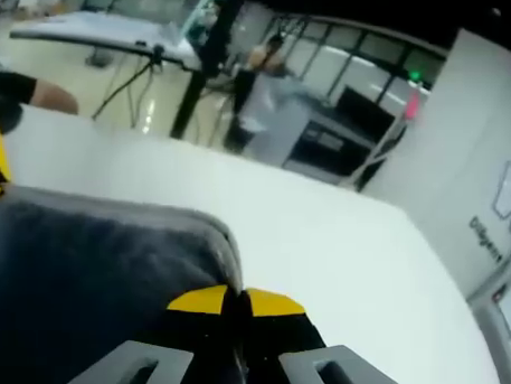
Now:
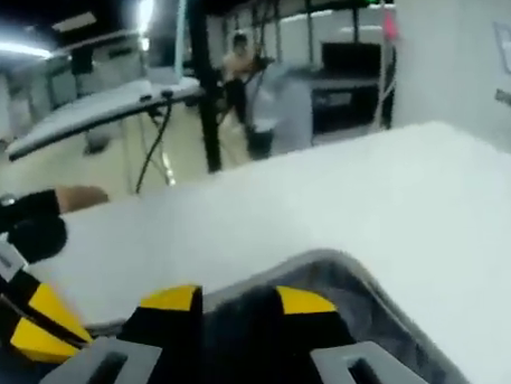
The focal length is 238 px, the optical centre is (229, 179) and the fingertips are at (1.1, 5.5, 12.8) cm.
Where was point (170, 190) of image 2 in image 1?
[126, 132]
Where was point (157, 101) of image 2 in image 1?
[149, 51]
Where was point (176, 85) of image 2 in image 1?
[171, 45]
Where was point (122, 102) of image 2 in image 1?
[124, 37]
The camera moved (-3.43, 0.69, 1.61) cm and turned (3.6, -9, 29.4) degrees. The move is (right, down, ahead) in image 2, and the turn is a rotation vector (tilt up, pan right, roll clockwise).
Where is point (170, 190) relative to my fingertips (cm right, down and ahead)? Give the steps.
In image 1: (126, 132)
Lens distortion: too large to triangulate
Estimated depth ≈ 30.9 cm
Right of the camera ≈ -7.9 cm
Down from the camera ≈ 1.5 cm
Offset = (right, down, depth) − fingertips = (-7.9, 1.5, 30.9) − (1.1, 5.5, 12.8) = (-9.0, -4.0, 18.1) cm
Between the fingers? no
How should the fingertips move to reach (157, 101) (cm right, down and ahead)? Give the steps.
In image 1: (149, 51)
Lens distortion: too large to triangulate
Estimated depth ≈ 25.1 cm
Right of the camera ≈ -8.3 cm
Down from the camera ≈ -8.9 cm
Offset = (right, down, depth) − fingertips = (-8.3, -8.9, 25.1) − (1.1, 5.5, 12.8) = (-9.4, -14.4, 12.3) cm
Between the fingers? no
